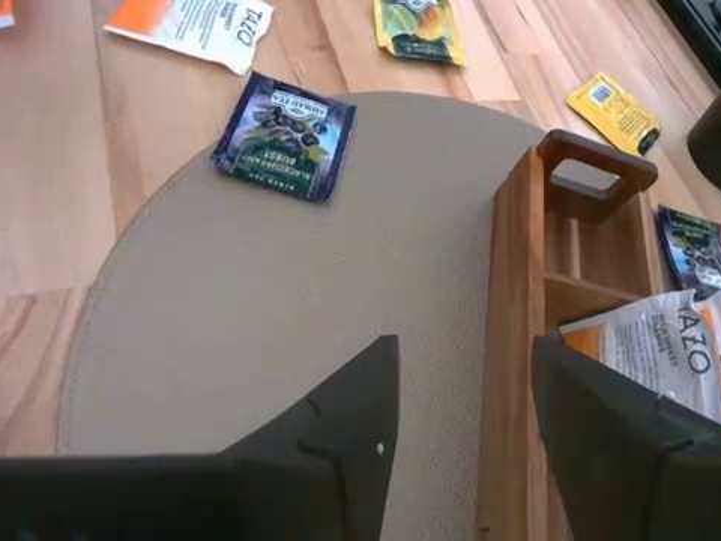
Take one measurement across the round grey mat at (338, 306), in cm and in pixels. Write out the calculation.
Physical span: about 18.5 cm
Edges: (106, 267), (483, 331)
Apparent span = sqrt((483 - 106)^2 + (331 - 267)^2) = 382 px
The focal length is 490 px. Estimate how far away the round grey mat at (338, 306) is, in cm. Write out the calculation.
Depth = focal length * physical span / apparent span = 490 * 18.5 / 382 = 23.7 cm
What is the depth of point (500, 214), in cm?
29.4
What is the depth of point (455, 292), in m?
0.272
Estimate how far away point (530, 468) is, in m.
0.188
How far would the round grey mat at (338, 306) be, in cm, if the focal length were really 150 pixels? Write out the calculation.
Depth = focal length * physical span / apparent span = 150 * 18.5 / 382 = 7.3 cm
